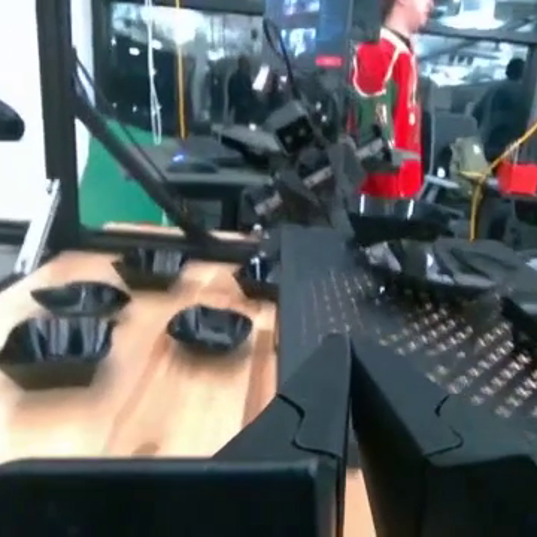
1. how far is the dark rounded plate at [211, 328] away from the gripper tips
Around 41.1 cm to the dark rounded plate at [211, 328].
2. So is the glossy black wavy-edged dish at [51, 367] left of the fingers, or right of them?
Left, that's it.
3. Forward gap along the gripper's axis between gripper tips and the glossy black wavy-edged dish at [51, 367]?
About 24.5 cm, forward only.
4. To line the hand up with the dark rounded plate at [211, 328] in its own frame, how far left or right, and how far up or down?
The sideways and vertical offset from the gripper's axis to the dark rounded plate at [211, 328] is 11.1 cm left and 17.8 cm down.
